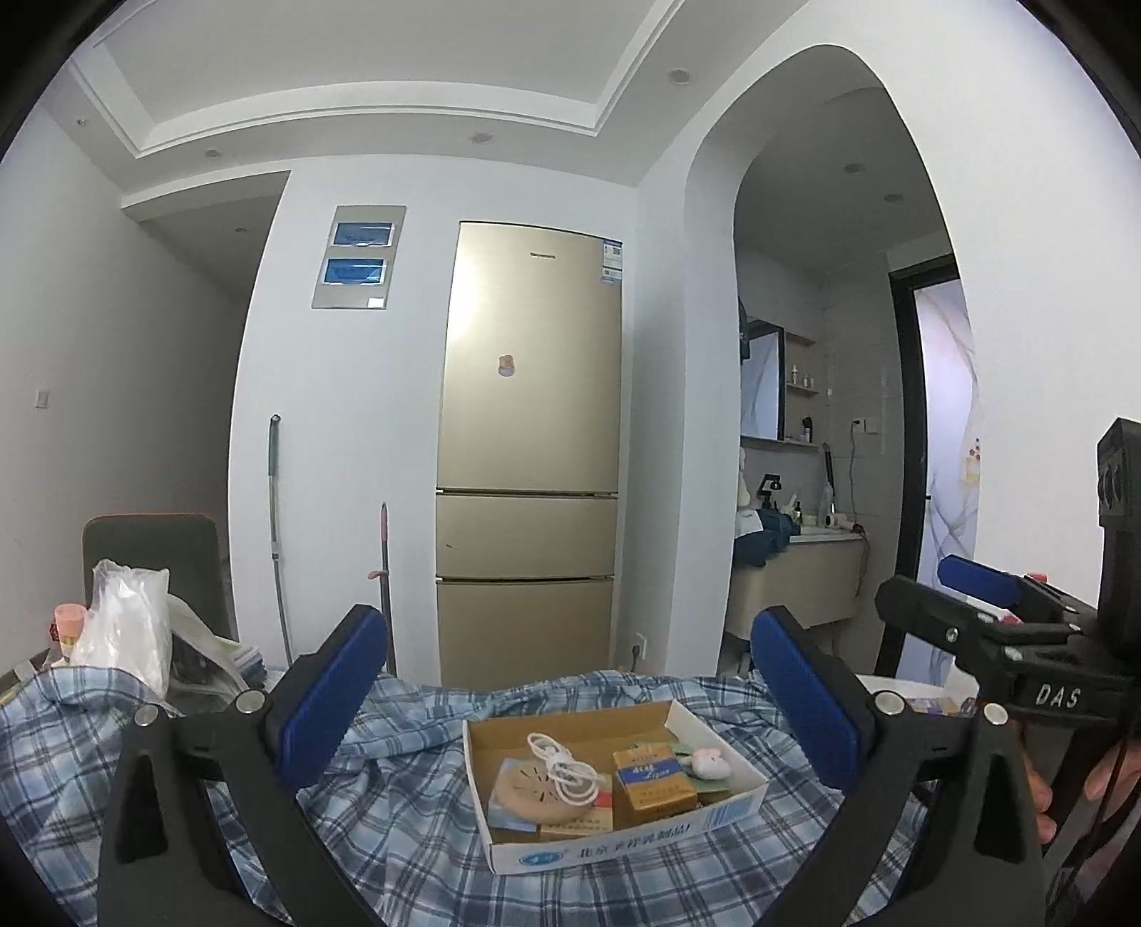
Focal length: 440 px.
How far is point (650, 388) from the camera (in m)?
1.696
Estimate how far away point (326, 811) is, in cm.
23.8
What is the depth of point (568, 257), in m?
1.226
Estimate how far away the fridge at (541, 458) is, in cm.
125.9
